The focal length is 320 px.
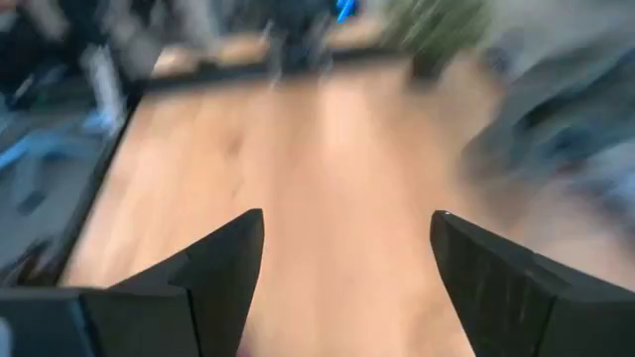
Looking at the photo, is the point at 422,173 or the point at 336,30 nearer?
the point at 422,173

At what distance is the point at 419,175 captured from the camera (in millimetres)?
471

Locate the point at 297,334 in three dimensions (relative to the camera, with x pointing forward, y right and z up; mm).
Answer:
(348, -20, -170)

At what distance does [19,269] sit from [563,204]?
0.715 meters

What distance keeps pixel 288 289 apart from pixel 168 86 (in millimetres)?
529

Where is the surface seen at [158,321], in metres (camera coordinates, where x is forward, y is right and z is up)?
(0.050, -0.024, -0.022)

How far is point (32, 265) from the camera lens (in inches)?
16.97

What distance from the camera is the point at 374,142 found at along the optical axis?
52.5cm

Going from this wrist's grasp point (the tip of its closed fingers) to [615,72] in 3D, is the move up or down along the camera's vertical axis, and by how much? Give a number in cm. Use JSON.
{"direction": "up", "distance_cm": 11.4}

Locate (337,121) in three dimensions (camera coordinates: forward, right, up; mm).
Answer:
(567, 39, 97)

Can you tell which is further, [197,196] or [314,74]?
[314,74]

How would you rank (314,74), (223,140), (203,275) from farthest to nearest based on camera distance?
(314,74) → (223,140) → (203,275)

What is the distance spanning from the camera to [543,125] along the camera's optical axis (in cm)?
30.5

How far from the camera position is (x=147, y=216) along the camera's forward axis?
476 mm

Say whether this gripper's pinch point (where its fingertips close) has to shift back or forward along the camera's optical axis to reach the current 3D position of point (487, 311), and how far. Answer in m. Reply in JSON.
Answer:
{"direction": "back", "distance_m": 0.031}

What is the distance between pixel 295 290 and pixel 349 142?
255mm

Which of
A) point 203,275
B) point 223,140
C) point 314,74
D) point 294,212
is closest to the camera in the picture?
point 203,275

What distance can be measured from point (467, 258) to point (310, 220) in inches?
14.20

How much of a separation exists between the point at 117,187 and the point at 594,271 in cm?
65.8

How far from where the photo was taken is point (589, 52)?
0.309 m

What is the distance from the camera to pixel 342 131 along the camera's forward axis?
54.9 centimetres

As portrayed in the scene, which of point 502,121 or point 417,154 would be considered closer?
point 502,121

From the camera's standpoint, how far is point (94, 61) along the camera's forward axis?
59.9 centimetres

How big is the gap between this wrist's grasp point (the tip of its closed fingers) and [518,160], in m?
0.289

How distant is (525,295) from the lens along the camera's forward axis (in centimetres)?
6.7

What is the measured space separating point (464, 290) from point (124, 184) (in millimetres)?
561

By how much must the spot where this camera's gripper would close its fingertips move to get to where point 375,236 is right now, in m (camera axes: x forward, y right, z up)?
(0.306, 0.066, -0.058)
